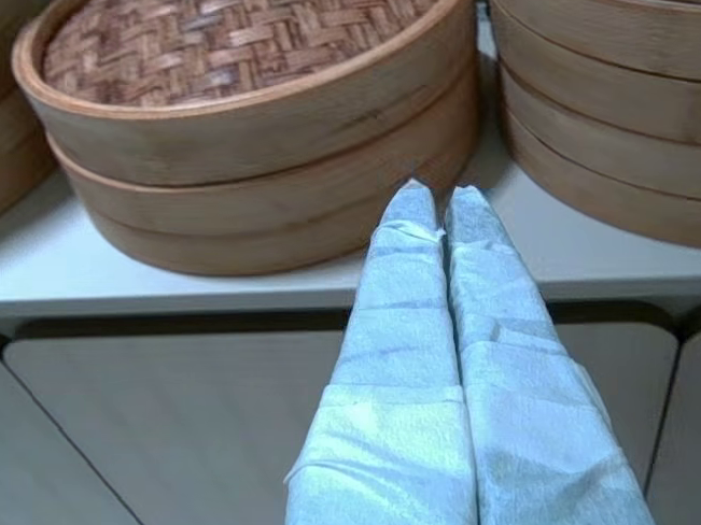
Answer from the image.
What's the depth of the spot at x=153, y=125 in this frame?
It's roughly 0.327 m from the lens.
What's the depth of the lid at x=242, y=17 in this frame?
It's roughly 0.373 m from the lens.
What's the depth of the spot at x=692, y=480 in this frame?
It's roughly 0.474 m from the lens.
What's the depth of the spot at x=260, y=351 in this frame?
It's roughly 0.425 m from the lens.
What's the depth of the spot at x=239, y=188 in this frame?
It's roughly 0.350 m from the lens.
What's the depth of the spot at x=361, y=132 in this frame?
It's roughly 0.346 m from the lens.
